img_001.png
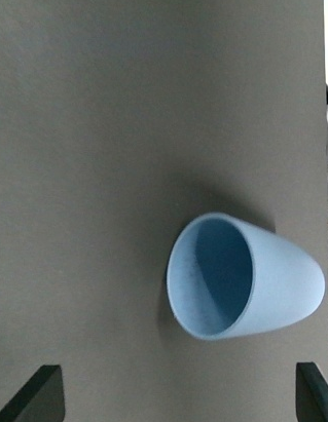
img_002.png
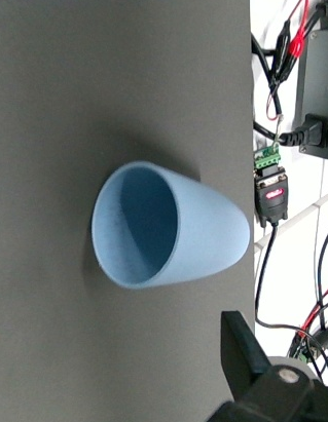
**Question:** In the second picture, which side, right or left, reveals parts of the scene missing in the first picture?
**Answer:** Right

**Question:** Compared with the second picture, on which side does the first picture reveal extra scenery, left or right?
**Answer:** Left

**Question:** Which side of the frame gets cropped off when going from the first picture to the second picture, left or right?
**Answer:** Left

